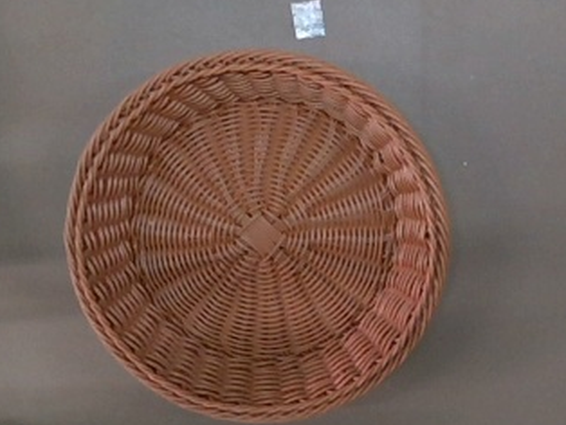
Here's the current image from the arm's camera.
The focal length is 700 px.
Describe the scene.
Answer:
A round, brown woven basket sits on a plain grey-brown surface, seen from above. It looks empty, with a woven pattern radiating from a small square at its centre. A small shiny silvery square lies near the top edge of the photo.
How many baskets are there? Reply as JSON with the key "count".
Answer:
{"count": 1}
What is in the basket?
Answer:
Nothing, it looks empty.
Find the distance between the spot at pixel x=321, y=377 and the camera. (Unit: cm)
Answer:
I'd say 58 centimetres.
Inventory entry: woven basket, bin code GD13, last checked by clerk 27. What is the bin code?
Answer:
The bin code is GD13.
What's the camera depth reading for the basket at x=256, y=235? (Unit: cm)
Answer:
That's 59 centimetres.
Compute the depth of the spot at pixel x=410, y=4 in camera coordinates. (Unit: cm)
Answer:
Maybe 56 centimetres.
